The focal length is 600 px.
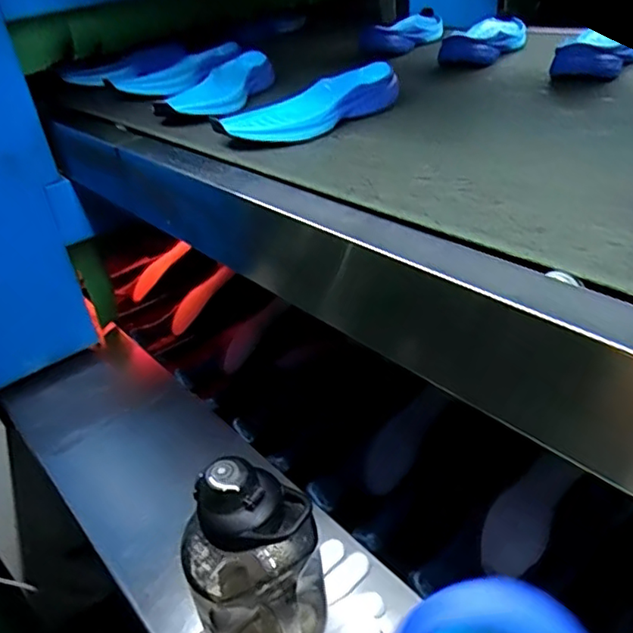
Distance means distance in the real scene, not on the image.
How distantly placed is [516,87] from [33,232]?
0.734 meters

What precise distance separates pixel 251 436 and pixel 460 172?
0.578 m

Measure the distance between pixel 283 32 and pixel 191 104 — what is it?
698mm

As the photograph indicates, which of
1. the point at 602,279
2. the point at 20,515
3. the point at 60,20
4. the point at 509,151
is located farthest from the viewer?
the point at 20,515

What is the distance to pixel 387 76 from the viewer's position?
0.754 m

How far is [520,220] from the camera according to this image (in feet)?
1.486

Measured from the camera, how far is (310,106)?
717mm

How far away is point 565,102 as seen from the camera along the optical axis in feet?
2.389

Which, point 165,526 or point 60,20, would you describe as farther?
point 60,20

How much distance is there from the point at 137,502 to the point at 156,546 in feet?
0.358

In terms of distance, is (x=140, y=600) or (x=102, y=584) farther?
(x=102, y=584)

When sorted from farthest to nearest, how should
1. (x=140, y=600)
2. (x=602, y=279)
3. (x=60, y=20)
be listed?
(x=60, y=20) → (x=140, y=600) → (x=602, y=279)

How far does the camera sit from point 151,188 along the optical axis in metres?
0.764

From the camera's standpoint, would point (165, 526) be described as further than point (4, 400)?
No

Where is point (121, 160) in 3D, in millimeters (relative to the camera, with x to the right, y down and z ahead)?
(-253, -203, 770)

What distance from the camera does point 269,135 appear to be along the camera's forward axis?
2.179ft

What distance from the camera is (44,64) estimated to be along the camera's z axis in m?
0.947

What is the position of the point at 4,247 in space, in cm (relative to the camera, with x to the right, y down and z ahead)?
(-43.1, -9.5, 82.2)

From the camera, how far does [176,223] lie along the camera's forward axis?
711 millimetres

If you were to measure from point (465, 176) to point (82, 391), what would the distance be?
30.56 inches

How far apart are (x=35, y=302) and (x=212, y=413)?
333 millimetres

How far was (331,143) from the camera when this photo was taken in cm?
66.5

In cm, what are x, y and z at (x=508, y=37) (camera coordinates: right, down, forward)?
(31.3, -45.6, 97.4)
